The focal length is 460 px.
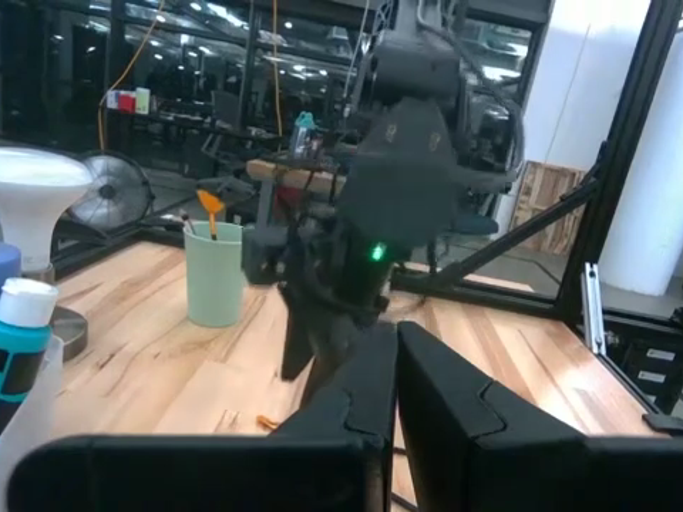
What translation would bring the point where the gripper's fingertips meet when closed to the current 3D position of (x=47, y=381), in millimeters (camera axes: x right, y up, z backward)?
(-206, -62, -196)

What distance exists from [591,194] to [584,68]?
4184 mm

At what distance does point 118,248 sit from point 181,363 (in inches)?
13.23

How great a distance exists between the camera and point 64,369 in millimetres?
412

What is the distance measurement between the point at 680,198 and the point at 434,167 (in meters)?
4.20

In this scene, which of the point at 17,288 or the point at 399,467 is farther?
the point at 399,467

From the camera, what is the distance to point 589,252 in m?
0.72

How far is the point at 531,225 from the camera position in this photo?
719mm

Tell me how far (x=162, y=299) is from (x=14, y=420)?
323 mm

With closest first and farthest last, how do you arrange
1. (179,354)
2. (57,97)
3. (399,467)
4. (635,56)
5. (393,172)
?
(393,172) → (399,467) → (179,354) → (635,56) → (57,97)

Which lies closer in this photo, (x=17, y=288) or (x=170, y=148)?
(x=17, y=288)

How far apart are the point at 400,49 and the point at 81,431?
0.36 metres

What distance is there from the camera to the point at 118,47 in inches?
150.73

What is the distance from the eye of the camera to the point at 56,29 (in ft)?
12.27

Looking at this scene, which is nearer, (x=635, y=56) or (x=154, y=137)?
(x=635, y=56)

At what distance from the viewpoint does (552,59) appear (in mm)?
4170

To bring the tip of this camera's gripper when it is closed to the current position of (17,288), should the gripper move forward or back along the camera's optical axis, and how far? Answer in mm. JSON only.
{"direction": "forward", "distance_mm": 154}

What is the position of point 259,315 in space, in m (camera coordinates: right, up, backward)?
(-0.102, -0.074, -0.585)

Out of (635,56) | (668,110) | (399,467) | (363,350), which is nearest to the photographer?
(363,350)

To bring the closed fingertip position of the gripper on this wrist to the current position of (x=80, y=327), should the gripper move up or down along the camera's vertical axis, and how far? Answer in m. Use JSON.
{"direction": "down", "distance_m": 0.049}

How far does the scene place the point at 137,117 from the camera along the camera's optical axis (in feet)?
12.56

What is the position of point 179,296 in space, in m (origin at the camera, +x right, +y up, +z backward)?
(-0.206, -0.052, -0.597)

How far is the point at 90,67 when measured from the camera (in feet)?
12.56

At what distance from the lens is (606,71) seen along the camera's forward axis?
4.05 meters

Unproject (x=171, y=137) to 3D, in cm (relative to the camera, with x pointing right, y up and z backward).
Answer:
(-138.9, 97.3, -383.4)

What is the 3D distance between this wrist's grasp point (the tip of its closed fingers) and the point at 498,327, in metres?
0.62

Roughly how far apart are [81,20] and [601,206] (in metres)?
4.33
